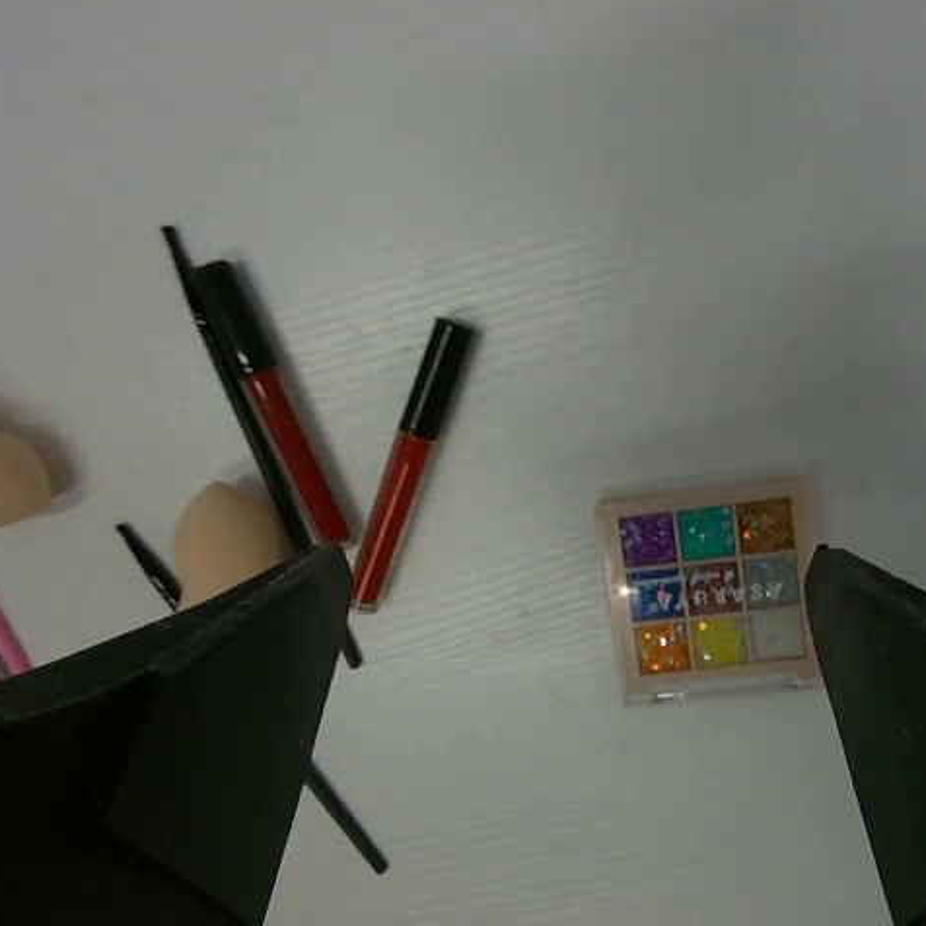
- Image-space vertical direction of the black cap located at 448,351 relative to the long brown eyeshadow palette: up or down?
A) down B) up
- B
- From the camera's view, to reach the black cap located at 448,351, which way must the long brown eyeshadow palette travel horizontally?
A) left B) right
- A
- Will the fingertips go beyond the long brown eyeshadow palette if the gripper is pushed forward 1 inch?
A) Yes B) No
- B
